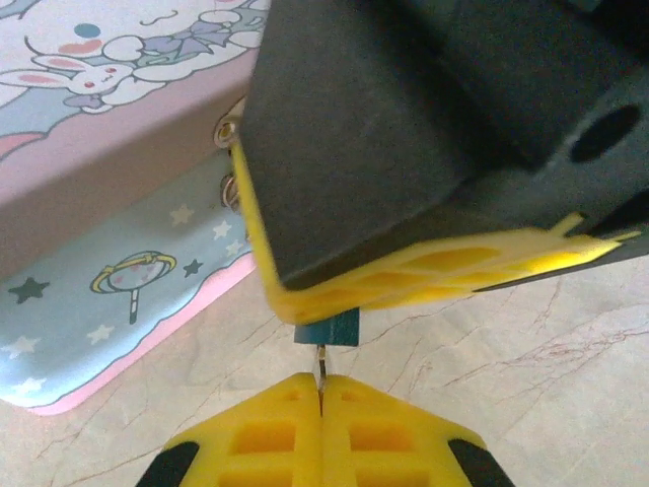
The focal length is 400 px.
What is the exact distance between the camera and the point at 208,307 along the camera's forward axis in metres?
0.14

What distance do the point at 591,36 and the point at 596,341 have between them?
0.447ft

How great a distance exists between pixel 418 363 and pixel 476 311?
0.03 metres

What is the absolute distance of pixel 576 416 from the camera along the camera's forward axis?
0.12 m

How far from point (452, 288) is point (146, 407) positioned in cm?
9.7

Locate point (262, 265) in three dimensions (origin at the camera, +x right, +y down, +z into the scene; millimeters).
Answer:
(-9, 3, 63)

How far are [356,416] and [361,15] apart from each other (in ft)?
0.21

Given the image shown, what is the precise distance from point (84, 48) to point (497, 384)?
145 millimetres

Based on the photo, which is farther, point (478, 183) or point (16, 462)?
point (16, 462)

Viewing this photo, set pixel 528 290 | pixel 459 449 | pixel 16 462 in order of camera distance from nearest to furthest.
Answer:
pixel 459 449
pixel 16 462
pixel 528 290

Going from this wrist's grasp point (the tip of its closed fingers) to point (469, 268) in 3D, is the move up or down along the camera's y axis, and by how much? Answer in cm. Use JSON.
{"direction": "up", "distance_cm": 3.2}

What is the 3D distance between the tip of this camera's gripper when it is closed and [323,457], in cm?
3.4

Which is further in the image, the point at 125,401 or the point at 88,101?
the point at 125,401

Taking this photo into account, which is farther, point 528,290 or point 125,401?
point 528,290

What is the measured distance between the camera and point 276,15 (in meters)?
0.06

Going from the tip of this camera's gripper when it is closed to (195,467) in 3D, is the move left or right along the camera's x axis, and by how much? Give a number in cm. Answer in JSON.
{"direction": "left", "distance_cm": 1.9}

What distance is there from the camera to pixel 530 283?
14.6cm

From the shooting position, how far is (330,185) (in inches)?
1.87

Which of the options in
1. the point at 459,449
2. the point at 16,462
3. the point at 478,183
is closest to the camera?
the point at 478,183

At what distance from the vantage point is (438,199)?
3.4 cm

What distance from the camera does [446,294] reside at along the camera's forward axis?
78mm

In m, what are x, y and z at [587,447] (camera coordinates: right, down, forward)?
(0.077, 0.058, 0.113)

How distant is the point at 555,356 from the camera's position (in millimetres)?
129

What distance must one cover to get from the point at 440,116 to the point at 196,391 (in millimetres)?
112

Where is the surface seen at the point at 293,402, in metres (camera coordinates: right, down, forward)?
(-0.005, 0.030, 0.076)

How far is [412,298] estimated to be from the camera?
3.15 inches

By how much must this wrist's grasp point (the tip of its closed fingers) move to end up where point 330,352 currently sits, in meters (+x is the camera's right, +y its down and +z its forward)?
(0.003, -0.001, 0.036)
